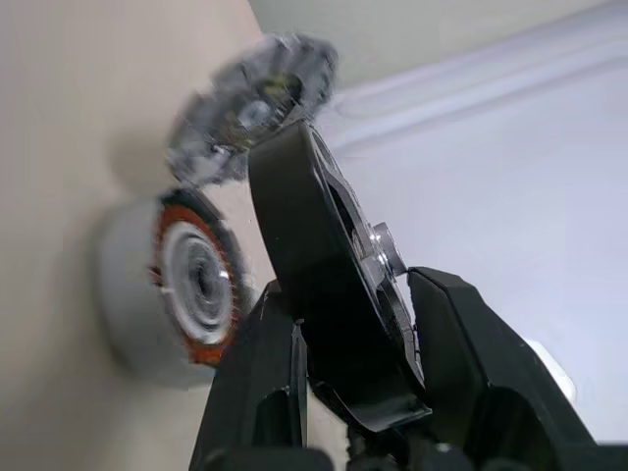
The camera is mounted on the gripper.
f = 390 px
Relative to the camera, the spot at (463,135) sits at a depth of 104.5 cm.
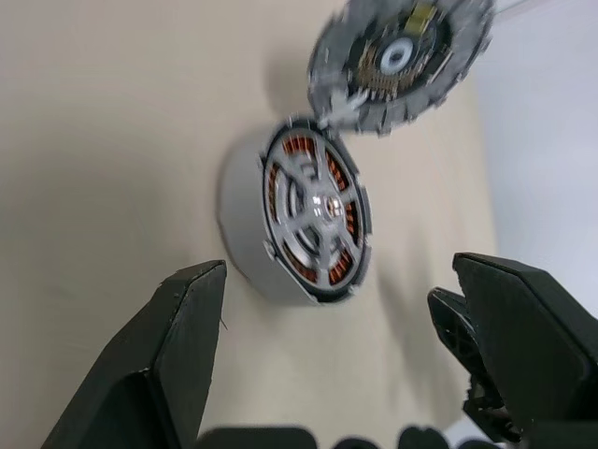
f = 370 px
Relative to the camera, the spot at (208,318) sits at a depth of 8.9 cm.
